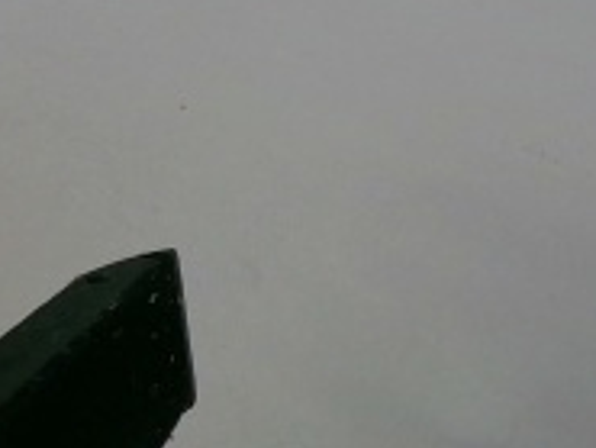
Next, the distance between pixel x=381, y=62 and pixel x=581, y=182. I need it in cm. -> 8.6
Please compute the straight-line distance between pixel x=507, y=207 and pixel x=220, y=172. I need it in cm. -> 8.5
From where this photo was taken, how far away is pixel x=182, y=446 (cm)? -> 15.5
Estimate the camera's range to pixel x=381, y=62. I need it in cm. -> 24.0
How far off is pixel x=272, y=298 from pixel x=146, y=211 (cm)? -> 5.2
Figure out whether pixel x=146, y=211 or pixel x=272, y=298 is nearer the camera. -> pixel x=272, y=298
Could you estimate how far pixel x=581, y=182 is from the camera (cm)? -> 18.5
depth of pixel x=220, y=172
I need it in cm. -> 21.4
